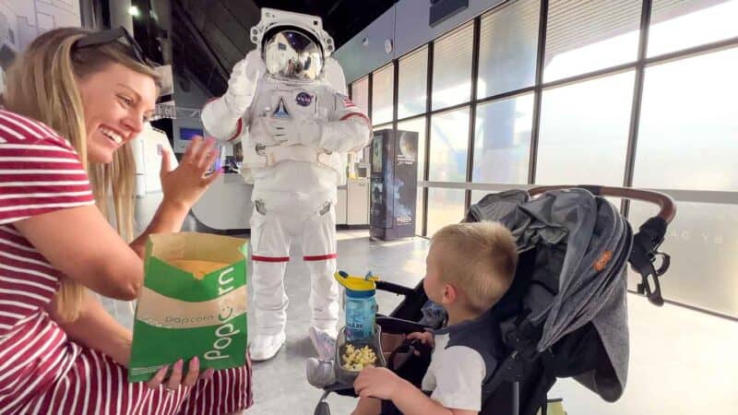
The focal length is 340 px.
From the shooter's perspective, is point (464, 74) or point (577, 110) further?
point (464, 74)

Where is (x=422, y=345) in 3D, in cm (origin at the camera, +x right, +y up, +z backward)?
(17, -42, -104)

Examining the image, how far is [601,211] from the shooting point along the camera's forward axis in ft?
2.60

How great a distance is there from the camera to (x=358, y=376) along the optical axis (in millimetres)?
845

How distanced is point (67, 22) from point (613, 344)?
1.82m

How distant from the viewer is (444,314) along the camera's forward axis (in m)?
1.08

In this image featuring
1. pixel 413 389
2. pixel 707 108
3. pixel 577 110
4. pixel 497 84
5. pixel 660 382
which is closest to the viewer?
pixel 413 389

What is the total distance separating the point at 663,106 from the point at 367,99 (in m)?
5.36

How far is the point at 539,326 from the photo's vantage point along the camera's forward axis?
0.75 m

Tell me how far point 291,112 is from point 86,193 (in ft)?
3.84

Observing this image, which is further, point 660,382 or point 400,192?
point 400,192

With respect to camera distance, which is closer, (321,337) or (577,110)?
(321,337)

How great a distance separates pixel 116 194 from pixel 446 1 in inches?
200

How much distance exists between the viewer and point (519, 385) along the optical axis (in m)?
0.87

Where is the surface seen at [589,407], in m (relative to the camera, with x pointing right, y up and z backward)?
(0.94, -0.85, -1.44)

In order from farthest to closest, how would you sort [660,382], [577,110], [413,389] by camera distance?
1. [577,110]
2. [660,382]
3. [413,389]

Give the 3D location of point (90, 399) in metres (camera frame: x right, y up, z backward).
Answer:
(-0.49, -0.34, -0.60)

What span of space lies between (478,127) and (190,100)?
13524mm

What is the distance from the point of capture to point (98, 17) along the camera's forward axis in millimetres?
2504

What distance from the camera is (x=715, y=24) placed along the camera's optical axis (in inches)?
97.1

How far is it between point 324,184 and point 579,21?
3397 millimetres

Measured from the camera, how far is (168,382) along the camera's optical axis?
60 cm

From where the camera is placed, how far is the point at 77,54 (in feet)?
2.08
